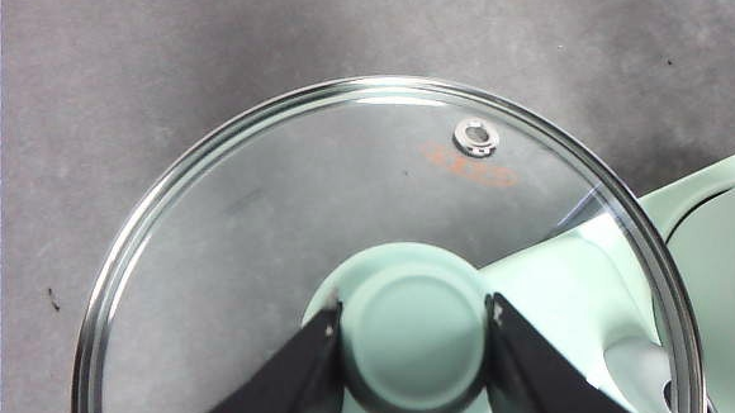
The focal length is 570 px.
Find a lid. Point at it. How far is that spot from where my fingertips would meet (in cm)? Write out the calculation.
Where the fingertips would meet: at (419, 316), depth ~ 12.3 cm
Lid: at (378, 180), depth ~ 38.5 cm
Ahead = object depth - fingertip depth = 38.5 - 12.3 = 26.2 cm
Right of the fingertips ~ -2.6 cm
Down from the fingertips ~ -2.8 cm
Total distance = sqrt(ahead**2 + right**2 + down**2) = sqrt(26.2**2 + (-2.6)**2 + (-2.8)**2) = 26.5 cm
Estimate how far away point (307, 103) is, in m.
0.162
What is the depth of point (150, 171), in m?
0.382
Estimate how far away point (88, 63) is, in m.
0.398
